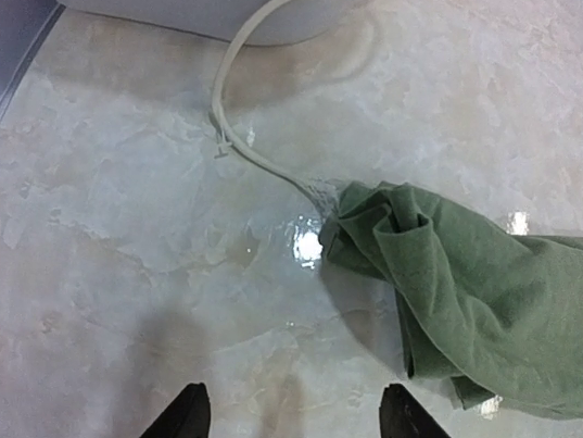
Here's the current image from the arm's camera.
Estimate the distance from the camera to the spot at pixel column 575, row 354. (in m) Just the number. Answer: 0.17
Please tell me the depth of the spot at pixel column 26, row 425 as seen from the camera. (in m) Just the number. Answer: 0.15
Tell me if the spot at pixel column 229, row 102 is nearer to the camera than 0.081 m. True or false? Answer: False
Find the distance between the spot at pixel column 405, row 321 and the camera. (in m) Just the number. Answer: 0.18
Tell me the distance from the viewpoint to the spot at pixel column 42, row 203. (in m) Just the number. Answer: 0.18
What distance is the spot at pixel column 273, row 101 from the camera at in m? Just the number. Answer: 0.20
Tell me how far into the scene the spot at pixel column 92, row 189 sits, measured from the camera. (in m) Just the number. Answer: 0.18
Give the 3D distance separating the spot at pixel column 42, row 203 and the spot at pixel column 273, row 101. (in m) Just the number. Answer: 0.14
